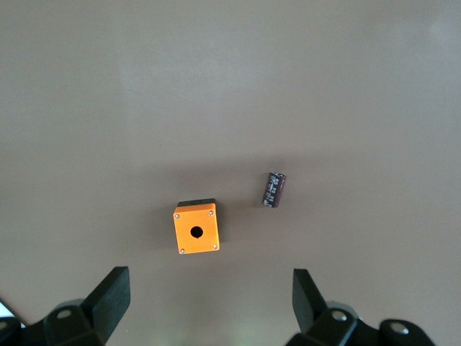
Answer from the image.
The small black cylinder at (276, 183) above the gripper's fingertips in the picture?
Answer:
Yes.
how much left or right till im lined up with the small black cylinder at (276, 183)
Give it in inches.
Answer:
Right by 3.7 inches.
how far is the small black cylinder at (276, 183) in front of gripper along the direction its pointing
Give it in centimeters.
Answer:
About 34.9 centimeters.
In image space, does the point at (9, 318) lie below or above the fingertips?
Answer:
Below.
